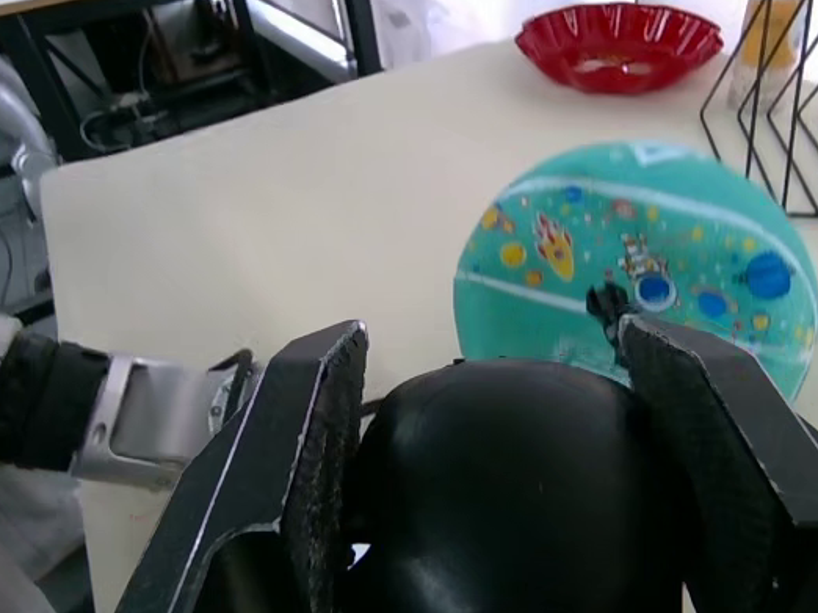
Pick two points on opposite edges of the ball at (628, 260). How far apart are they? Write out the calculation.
Actual size ≈ 15.9 cm
Opposite edges: (468, 241), (816, 283)
Apparent size = sqrt((816 - 468)^2 + (283 - 241)^2) = 351 px
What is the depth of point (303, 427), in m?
0.07
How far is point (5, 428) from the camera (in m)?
0.27
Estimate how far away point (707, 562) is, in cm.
6.9
